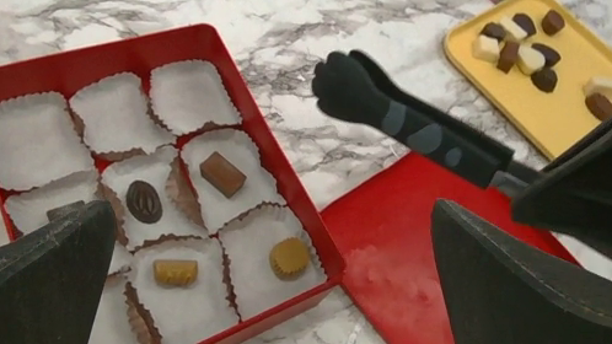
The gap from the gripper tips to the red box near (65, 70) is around 0.341 metres.
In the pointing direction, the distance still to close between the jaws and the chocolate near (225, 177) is 0.178 metres.
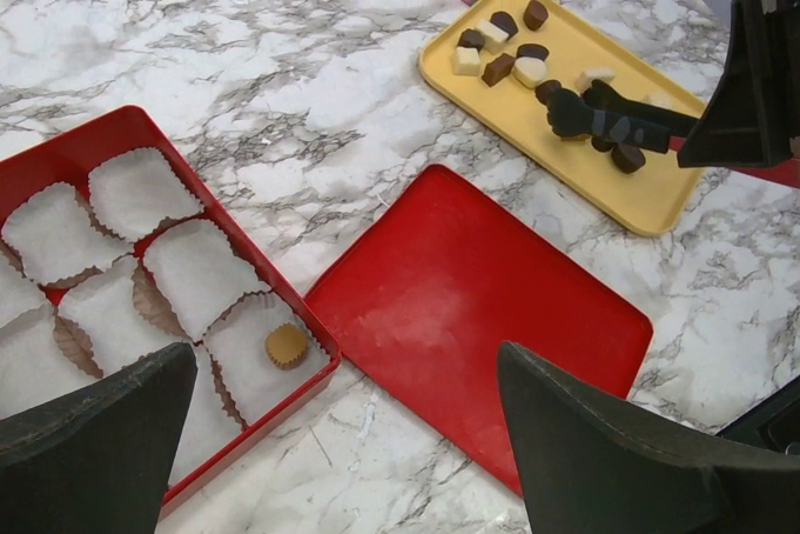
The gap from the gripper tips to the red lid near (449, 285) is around 0.292 metres.
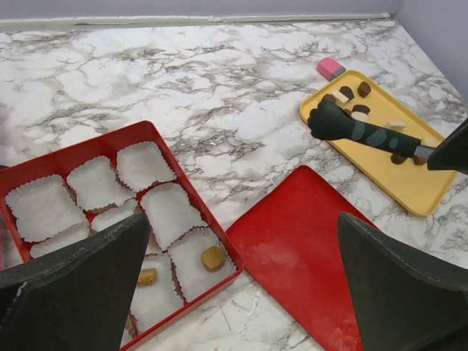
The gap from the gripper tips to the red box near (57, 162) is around 0.359 metres.
